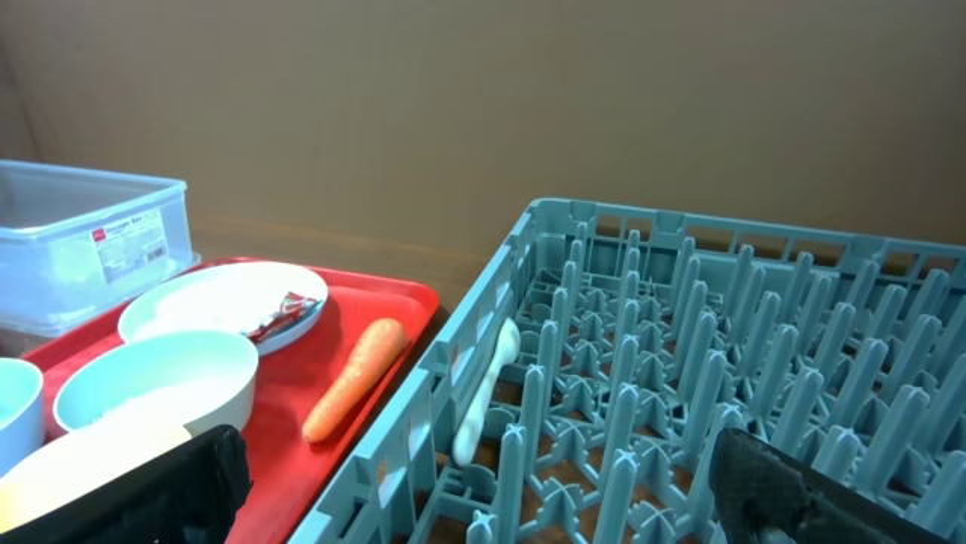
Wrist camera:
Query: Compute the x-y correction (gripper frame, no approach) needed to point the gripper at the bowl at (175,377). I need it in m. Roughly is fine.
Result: left by 0.24; down by 0.16
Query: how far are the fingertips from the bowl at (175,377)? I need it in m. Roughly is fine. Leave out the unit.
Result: 0.37
